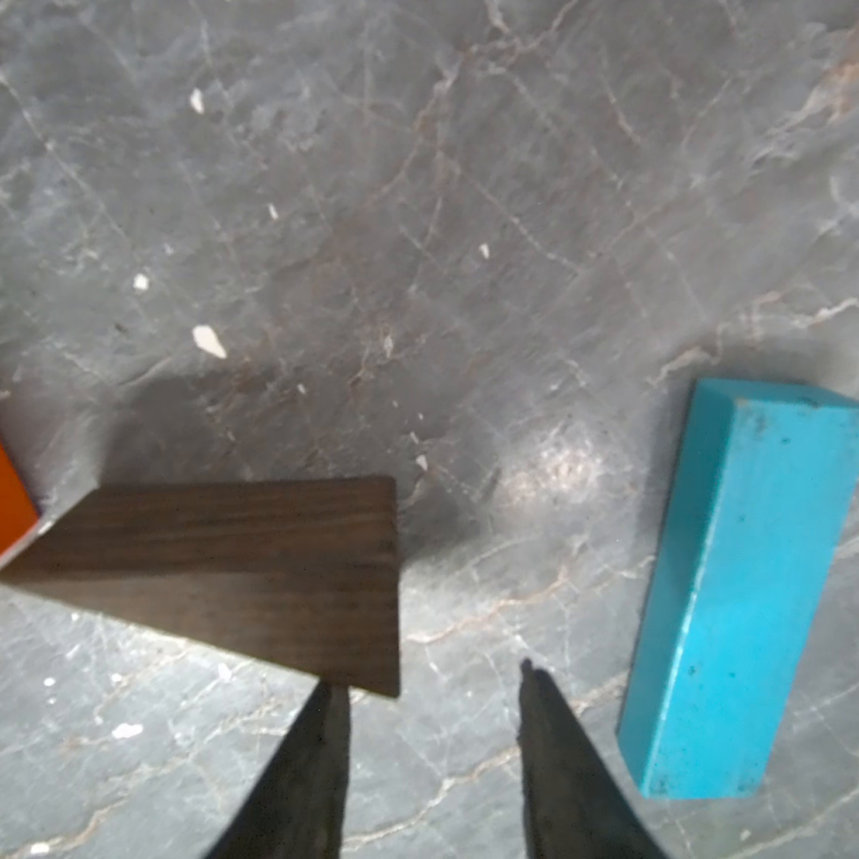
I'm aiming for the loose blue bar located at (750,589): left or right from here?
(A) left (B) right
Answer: B
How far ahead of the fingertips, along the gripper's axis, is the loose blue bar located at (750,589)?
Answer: 1.7 centimeters
